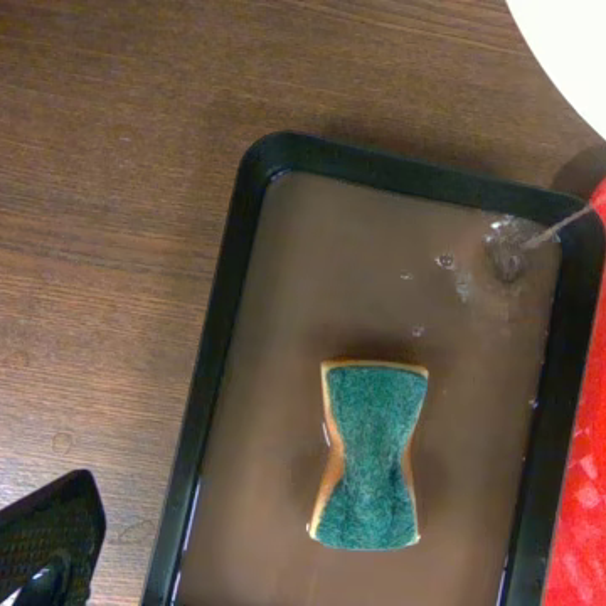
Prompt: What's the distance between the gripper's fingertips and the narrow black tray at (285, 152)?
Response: It's 22.4 cm.

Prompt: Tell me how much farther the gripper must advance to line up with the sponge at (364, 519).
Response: 12.2 cm forward.

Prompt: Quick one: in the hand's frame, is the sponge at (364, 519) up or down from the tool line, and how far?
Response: You'd move 13.9 cm down.

